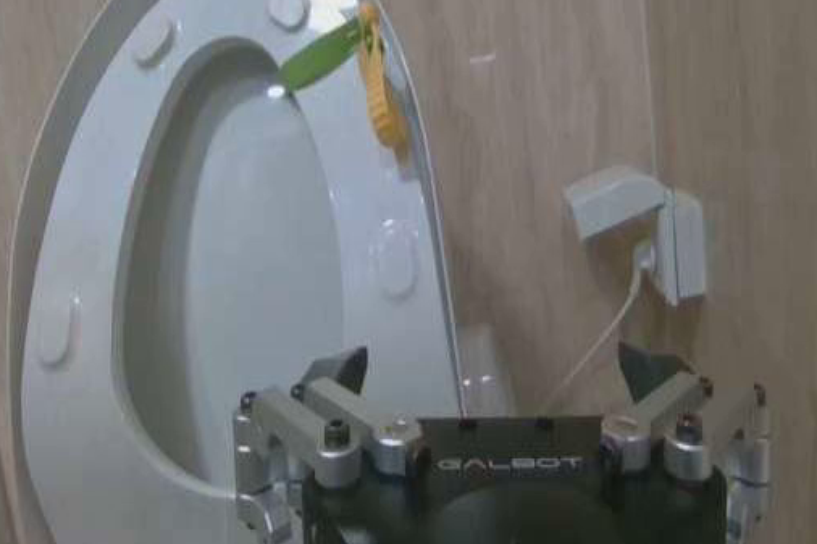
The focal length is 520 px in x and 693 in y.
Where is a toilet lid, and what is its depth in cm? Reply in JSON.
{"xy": [231, 234], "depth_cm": 51.0}
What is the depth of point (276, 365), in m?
0.501
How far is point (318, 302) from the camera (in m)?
0.501
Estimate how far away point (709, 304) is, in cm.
63.3
